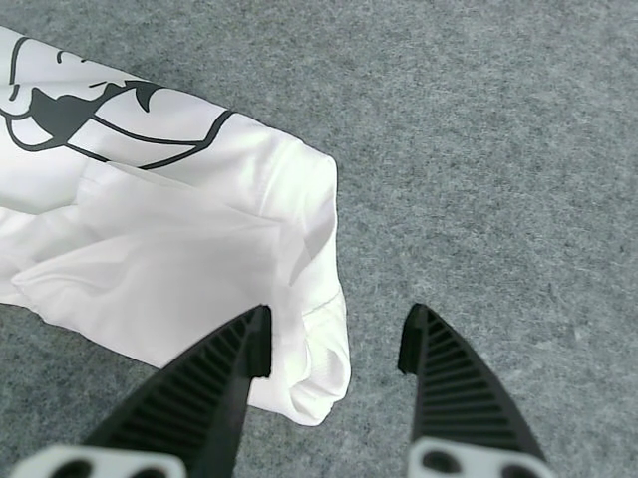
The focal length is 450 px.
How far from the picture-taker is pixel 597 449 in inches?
7.70

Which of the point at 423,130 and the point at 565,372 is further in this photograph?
the point at 423,130

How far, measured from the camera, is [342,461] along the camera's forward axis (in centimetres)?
19.3

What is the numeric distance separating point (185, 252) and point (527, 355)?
0.158m

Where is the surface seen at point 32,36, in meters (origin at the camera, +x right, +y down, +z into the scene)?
(-0.172, -0.119, 0.261)

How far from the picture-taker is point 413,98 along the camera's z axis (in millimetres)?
250

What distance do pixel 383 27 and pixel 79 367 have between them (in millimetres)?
241

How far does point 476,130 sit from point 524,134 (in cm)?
2.6

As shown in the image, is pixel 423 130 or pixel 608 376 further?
pixel 423 130

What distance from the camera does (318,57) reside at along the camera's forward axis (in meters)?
0.258

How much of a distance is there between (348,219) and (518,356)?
0.102 metres

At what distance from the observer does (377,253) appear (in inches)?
8.72

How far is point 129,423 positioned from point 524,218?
204mm

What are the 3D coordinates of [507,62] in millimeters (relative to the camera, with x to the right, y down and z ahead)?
(104, -101, 258)

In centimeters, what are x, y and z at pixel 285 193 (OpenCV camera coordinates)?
(-1.9, -2.1, 21.0)

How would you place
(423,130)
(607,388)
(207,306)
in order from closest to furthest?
1. (207,306)
2. (607,388)
3. (423,130)

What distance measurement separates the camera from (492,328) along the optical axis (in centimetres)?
21.1

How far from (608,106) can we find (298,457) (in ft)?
0.799

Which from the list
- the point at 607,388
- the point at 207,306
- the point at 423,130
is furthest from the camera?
the point at 423,130

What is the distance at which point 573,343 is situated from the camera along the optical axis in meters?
0.210

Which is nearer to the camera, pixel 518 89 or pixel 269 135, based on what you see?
pixel 269 135

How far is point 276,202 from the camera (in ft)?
0.680

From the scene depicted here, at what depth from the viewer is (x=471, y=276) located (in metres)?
0.219
